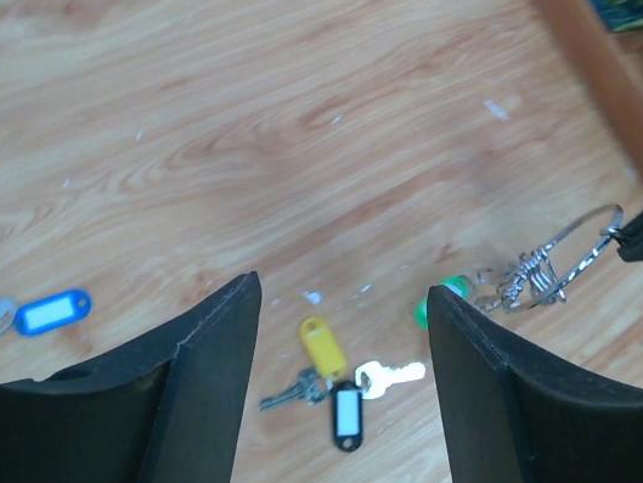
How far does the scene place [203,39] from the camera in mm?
426

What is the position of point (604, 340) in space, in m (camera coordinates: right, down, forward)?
(0.237, 0.083, 0.386)

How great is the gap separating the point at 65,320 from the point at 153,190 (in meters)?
0.11

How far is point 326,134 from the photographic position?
41.2 cm

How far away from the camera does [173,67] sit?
412 mm

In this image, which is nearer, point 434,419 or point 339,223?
point 434,419

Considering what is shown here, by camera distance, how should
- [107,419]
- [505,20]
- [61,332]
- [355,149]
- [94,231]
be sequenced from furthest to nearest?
[505,20] > [355,149] > [94,231] > [61,332] > [107,419]

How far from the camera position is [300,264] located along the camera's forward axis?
1.224 ft

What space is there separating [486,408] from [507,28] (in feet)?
1.63

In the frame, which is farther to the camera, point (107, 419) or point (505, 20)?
point (505, 20)

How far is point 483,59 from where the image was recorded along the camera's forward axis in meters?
0.46

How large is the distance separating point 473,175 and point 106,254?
12.16 inches

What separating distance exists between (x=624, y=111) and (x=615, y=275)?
0.16 m

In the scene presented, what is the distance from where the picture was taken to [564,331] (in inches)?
15.12

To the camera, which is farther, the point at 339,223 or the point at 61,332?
the point at 339,223

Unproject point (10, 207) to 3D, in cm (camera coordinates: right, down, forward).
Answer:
(-23.0, -2.5, 35.8)

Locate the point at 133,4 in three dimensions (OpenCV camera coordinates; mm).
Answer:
(-170, -213, 427)

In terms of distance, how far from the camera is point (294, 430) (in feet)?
1.10

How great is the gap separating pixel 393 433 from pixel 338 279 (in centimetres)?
12.0

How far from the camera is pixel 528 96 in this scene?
17.89 inches

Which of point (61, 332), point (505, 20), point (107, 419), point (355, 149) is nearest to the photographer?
point (107, 419)

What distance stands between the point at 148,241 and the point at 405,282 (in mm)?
201

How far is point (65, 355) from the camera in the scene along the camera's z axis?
1.089 feet
